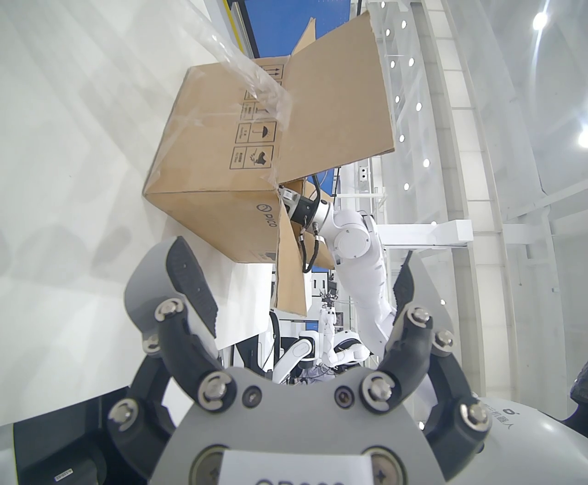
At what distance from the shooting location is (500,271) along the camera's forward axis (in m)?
6.398

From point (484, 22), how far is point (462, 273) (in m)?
7.888

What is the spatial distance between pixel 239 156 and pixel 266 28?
258.3 cm

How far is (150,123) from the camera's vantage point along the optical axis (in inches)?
10.41

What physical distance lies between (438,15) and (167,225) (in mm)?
11959

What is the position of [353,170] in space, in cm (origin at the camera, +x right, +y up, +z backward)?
(210.4, 278.8, -851.1)

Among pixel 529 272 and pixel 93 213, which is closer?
pixel 93 213

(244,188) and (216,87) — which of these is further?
(216,87)

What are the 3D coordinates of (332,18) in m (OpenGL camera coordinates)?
(0.297, 2.029, -1.864)

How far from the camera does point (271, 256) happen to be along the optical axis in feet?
1.486

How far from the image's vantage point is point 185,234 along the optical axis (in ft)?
1.112

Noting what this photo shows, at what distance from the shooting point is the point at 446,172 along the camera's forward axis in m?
7.597

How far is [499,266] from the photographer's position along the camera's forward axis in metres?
6.423

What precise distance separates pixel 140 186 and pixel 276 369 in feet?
6.954

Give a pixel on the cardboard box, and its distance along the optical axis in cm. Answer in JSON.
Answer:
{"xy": [207, 184], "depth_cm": 24.8}

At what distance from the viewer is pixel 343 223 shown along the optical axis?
445 mm

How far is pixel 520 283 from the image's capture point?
6.226m

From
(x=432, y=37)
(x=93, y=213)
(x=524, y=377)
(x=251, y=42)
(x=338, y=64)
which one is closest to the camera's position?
(x=93, y=213)
